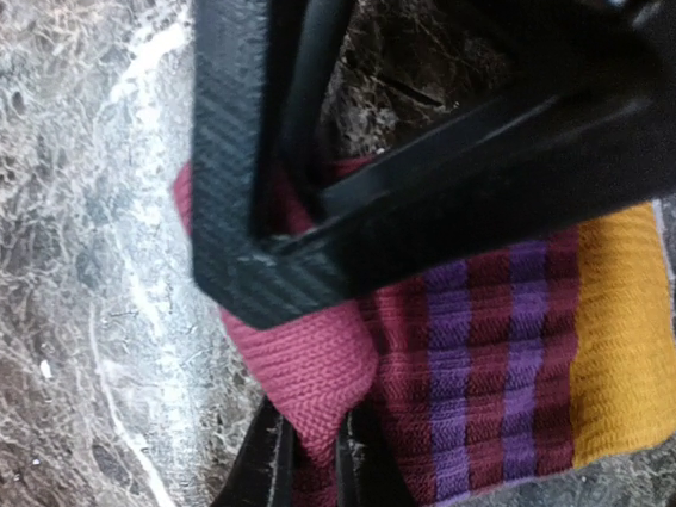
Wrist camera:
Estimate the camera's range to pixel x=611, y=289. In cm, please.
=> 9.8 cm
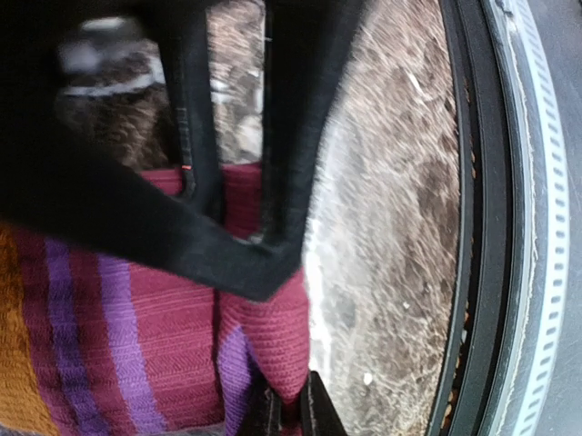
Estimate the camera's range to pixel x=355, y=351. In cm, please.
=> 11.2 cm
